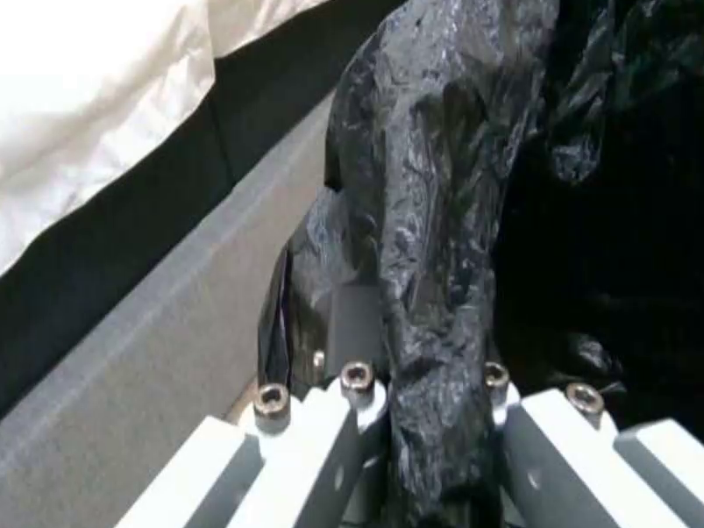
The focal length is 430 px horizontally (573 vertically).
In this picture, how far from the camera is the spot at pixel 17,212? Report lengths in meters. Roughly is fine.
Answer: 0.31
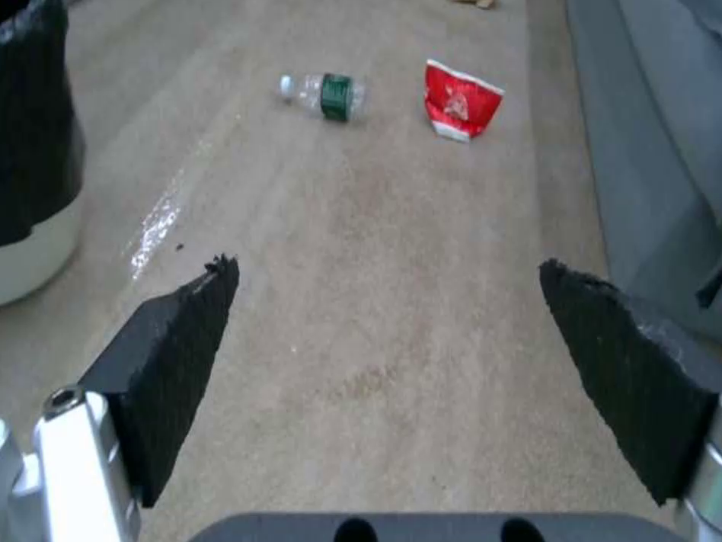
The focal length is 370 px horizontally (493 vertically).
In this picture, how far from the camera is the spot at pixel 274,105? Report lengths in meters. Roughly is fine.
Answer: 0.77
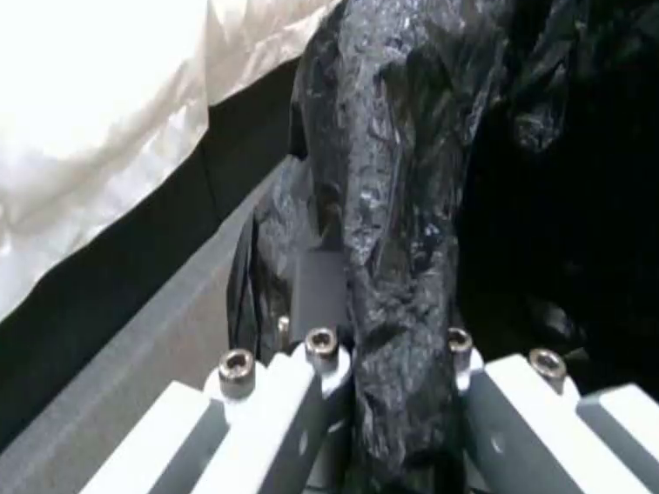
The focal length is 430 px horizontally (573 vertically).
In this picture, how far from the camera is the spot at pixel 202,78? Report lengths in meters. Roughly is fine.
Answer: 0.42
